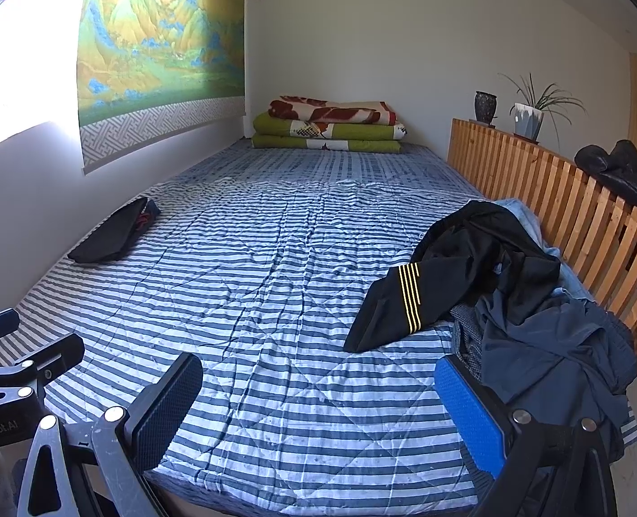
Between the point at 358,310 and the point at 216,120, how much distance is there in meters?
1.55

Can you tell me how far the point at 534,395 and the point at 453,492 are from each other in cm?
15.5

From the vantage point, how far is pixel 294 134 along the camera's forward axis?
5.056 ft

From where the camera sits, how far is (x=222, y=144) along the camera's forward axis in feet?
5.53

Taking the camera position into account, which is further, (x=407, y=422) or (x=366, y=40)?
(x=366, y=40)

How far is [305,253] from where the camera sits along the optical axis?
23.68 inches

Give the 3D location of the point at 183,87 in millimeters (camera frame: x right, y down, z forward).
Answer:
(-665, -859, 1089)

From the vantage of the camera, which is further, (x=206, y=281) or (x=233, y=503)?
(x=206, y=281)

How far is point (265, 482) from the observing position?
0.22 meters

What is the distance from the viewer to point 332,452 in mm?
260

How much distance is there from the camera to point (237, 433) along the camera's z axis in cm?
27.7

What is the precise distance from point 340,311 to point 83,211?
91.1 cm

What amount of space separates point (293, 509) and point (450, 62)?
2.25 m

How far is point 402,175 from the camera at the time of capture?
116.1 cm

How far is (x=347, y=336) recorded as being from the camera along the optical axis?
1.340ft

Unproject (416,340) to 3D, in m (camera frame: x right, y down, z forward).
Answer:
(0.150, 0.124, 0.399)

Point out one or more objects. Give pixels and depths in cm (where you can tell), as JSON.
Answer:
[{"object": "striped bed", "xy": [249, 305], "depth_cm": 47.0}, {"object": "folded black garment", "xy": [109, 238], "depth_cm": 63.3}, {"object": "wooden slat rail", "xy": [576, 215]}]

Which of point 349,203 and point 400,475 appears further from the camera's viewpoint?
point 349,203
